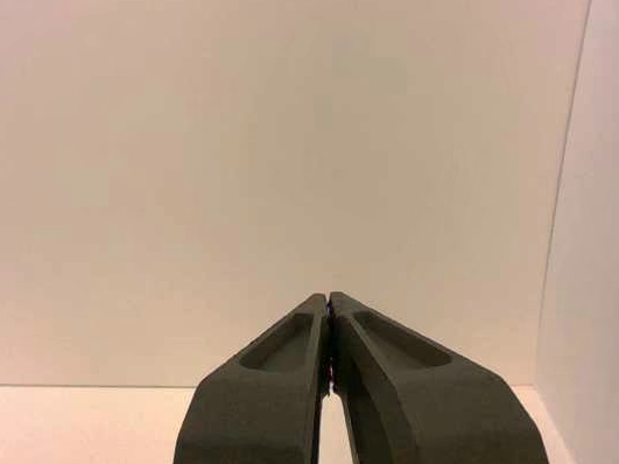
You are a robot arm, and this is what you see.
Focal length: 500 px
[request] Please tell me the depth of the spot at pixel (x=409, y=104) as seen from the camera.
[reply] 51.9 centimetres
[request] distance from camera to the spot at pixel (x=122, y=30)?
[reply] 48.9 centimetres
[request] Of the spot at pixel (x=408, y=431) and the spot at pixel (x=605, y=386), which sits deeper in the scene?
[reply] the spot at pixel (x=605, y=386)
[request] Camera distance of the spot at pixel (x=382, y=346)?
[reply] 9.9 centimetres
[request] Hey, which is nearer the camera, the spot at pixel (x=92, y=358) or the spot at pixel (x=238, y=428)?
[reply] the spot at pixel (x=238, y=428)
